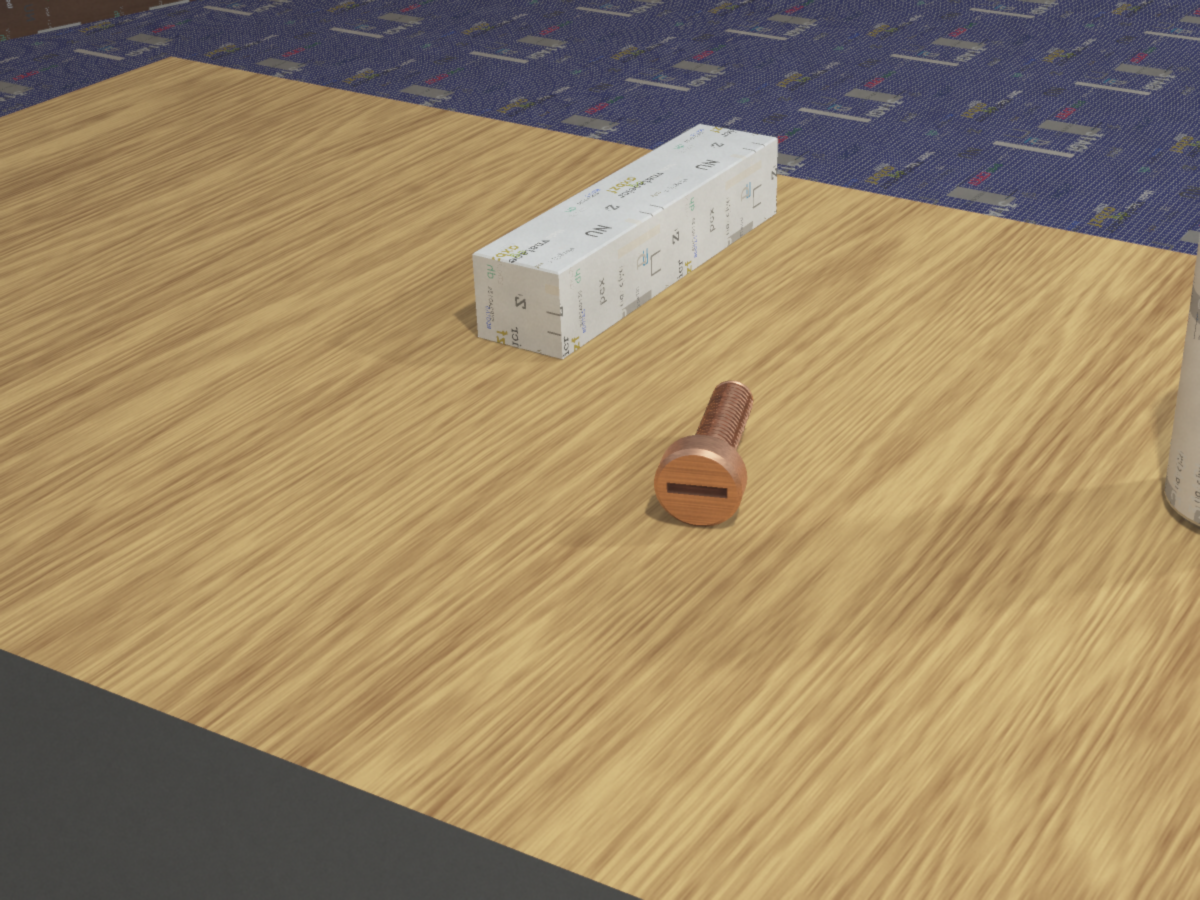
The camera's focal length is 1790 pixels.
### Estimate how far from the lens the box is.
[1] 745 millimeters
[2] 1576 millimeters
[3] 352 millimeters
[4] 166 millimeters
1

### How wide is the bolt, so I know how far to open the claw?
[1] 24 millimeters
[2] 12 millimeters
1

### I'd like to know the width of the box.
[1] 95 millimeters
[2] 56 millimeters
2

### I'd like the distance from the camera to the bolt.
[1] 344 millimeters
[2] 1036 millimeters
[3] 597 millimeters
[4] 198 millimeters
3

